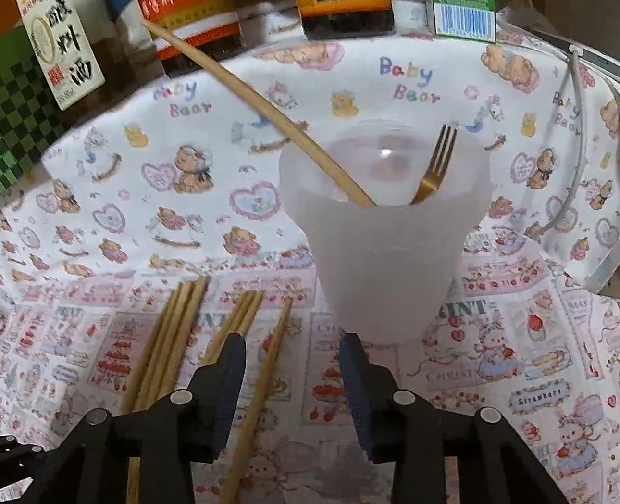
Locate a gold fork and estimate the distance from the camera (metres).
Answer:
(434, 167), 0.144 metres

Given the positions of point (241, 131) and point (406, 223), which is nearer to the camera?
point (406, 223)

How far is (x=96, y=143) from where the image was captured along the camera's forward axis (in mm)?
159

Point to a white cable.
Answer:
(582, 152)

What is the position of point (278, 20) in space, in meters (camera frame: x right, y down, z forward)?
(-0.024, -0.203, 0.199)

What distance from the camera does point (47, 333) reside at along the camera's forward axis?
0.213 m

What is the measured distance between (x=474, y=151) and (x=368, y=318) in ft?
0.330

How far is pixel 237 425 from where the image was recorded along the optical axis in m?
0.142

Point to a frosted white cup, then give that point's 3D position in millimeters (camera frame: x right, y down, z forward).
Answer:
(385,248), at (26, -1, 98)

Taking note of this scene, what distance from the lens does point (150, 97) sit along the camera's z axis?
14.5cm

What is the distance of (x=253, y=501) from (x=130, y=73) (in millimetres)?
312

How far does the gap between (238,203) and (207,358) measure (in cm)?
11.0

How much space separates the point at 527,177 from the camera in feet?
0.584

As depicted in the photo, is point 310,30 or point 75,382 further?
point 75,382

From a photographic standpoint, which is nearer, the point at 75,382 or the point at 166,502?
the point at 166,502

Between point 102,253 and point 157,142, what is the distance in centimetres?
14.9

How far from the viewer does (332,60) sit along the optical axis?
13.4 centimetres

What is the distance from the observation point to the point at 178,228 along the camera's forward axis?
221 millimetres

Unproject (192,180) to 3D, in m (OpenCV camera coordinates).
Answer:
(-0.082, -0.051, 0.190)

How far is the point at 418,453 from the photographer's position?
0.055 metres
